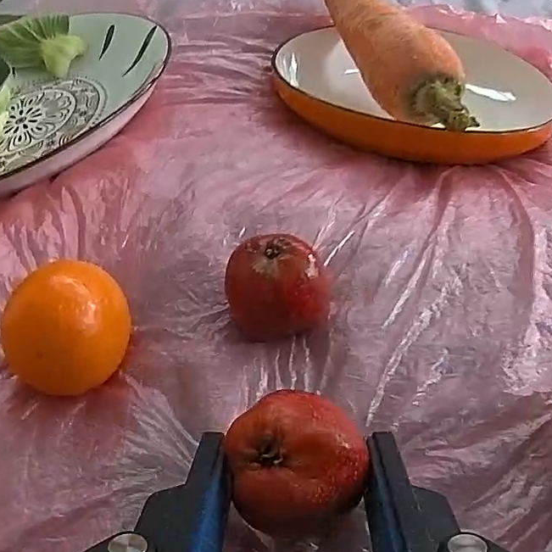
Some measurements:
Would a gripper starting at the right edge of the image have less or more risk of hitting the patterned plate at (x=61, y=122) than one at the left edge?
Less.
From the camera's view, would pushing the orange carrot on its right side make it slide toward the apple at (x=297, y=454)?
Yes.
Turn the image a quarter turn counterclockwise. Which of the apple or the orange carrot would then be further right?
The apple.
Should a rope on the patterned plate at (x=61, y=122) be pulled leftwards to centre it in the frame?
No.
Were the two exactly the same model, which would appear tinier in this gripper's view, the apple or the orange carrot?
The orange carrot.
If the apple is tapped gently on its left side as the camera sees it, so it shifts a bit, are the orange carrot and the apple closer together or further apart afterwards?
Closer together.
